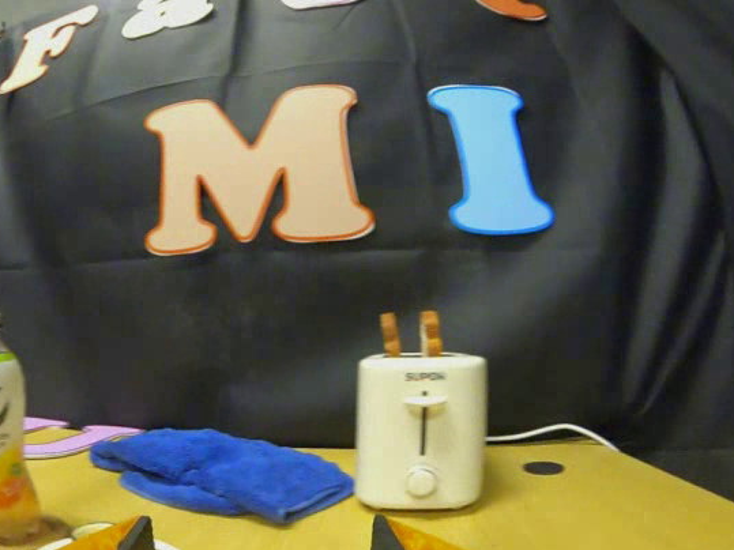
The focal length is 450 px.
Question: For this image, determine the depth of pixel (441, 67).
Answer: 752 millimeters

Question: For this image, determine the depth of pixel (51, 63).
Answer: 847 millimeters

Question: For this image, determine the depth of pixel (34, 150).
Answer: 791 millimeters

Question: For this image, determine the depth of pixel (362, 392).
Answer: 432 millimeters

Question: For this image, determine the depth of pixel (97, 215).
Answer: 751 millimeters

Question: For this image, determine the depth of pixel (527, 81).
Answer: 740 millimeters

